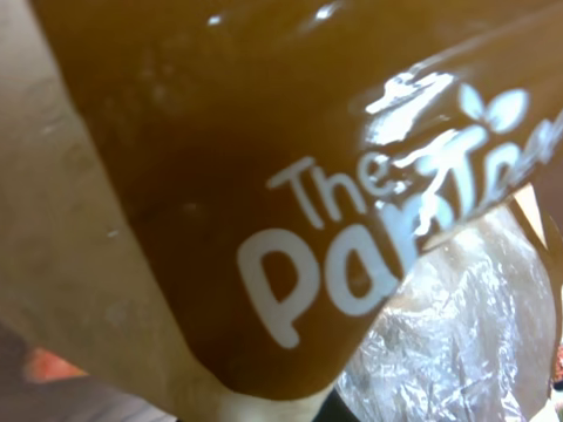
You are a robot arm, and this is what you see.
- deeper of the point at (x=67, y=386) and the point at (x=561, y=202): The point at (x=561, y=202)
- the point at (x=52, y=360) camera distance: 0.314 metres
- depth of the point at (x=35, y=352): 0.310 metres
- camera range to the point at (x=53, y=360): 0.315 metres
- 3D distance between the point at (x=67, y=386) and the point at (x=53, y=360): 0.026 metres
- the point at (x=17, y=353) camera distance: 0.306 metres
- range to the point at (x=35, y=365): 0.310 metres
